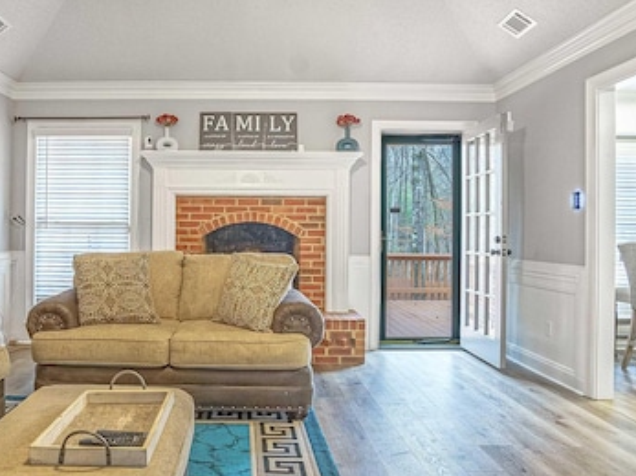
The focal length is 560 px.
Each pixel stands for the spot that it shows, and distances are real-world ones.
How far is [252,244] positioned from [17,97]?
8.64 ft

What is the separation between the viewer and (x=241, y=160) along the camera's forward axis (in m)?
5.09

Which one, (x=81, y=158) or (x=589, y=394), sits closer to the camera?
(x=589, y=394)

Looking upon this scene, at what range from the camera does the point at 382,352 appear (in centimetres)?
537

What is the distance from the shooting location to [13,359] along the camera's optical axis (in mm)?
4439

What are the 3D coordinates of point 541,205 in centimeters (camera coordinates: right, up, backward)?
(174, 26, -476)

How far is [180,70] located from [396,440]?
3607 millimetres

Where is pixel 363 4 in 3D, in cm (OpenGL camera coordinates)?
(35, 190, -461)

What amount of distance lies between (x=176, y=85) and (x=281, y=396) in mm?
3186

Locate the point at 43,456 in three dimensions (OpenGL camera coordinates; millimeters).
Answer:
(-776, -618, -1501)

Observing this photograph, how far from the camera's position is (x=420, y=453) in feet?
9.77

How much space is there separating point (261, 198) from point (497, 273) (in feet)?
6.95

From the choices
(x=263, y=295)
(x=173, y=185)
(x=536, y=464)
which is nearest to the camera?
(x=536, y=464)

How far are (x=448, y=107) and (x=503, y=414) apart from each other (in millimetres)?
2987

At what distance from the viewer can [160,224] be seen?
5049 mm

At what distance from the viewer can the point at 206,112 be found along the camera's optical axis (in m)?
5.18

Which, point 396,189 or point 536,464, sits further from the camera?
point 396,189

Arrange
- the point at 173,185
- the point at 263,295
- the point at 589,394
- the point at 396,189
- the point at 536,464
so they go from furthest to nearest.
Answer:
1. the point at 396,189
2. the point at 173,185
3. the point at 589,394
4. the point at 263,295
5. the point at 536,464

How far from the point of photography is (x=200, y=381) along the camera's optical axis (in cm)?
321

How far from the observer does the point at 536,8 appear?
4129mm

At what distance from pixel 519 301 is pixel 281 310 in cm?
251

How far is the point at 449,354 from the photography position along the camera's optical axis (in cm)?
542
